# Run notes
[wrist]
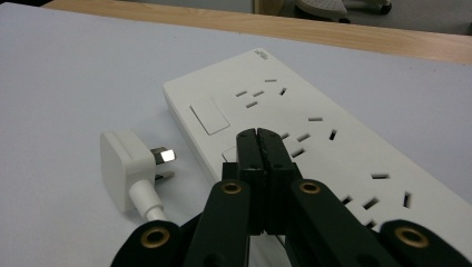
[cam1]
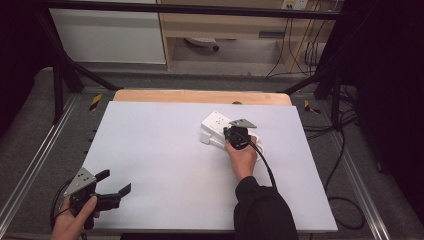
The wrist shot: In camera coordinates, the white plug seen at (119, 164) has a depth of eleven centimetres.
